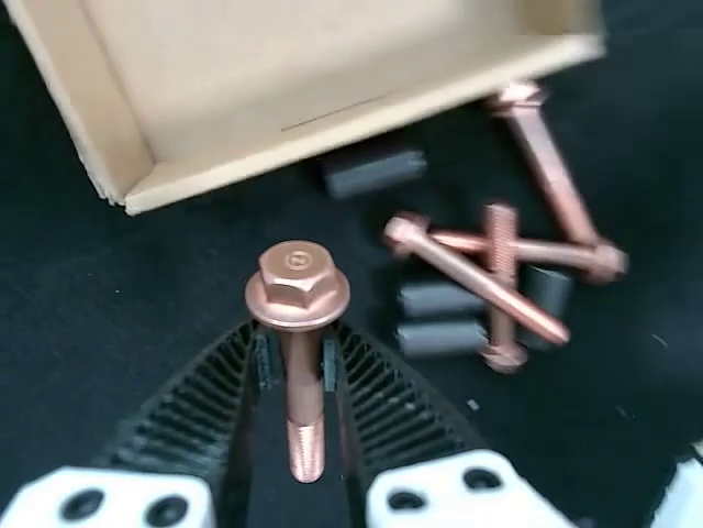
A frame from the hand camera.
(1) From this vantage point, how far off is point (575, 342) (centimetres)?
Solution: It's about 21.3 cm away.
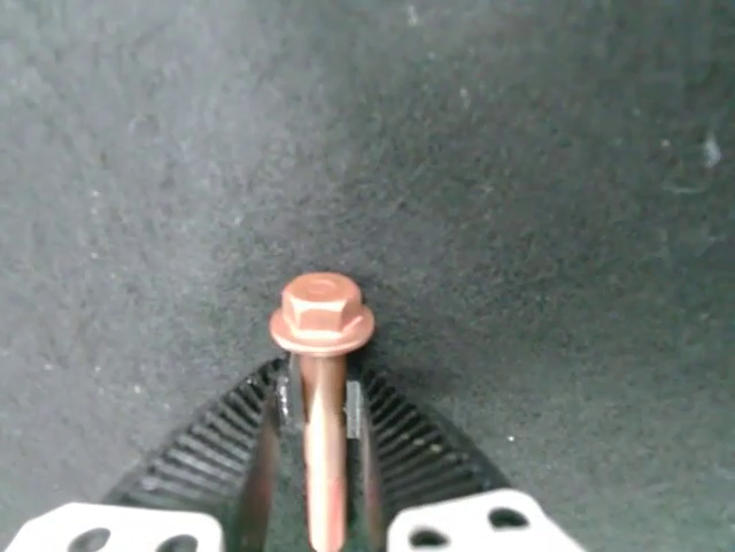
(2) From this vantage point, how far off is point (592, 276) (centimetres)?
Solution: It's about 11.6 cm away.
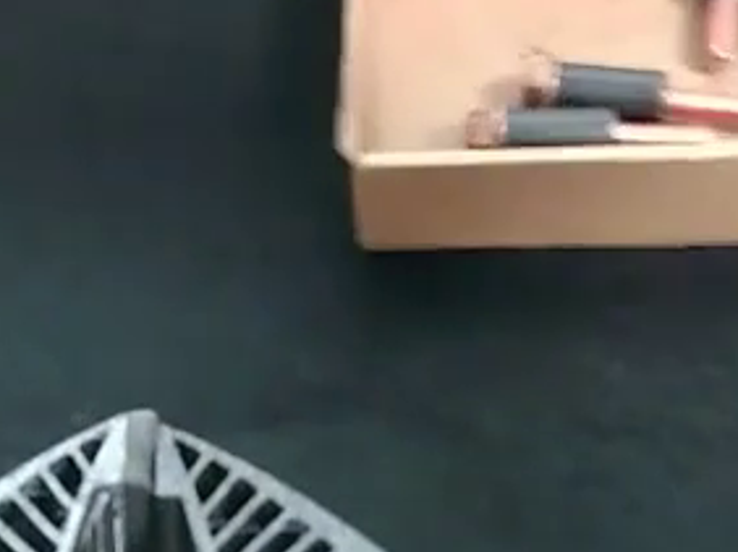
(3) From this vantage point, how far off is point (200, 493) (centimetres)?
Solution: It's about 11.7 cm away.
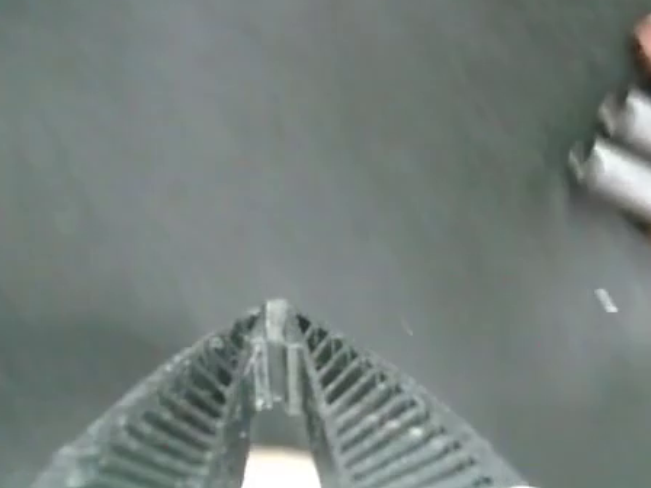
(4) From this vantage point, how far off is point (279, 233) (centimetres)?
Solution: It's about 22.5 cm away.
